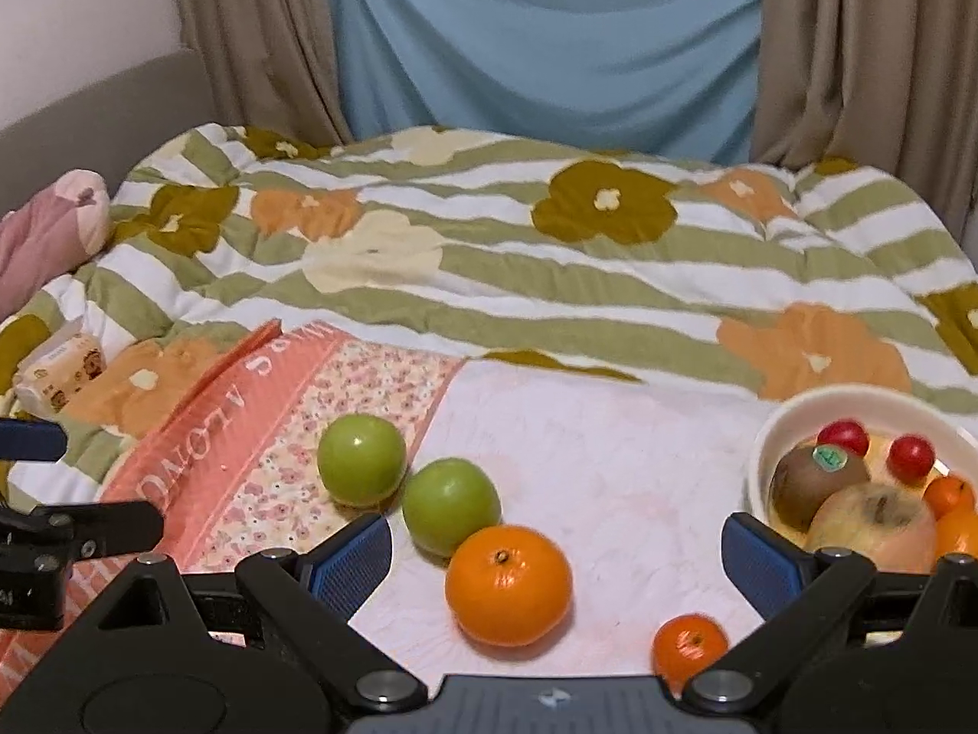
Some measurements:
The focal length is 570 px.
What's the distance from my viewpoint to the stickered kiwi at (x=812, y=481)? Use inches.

11.5 inches

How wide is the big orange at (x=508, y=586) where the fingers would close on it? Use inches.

2.4 inches

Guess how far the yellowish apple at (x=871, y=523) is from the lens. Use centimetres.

24.2 centimetres

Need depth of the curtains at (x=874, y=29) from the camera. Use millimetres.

896 millimetres

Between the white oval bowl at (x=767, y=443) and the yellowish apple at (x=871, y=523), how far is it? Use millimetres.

95 millimetres

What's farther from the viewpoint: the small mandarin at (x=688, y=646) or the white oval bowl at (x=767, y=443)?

The white oval bowl

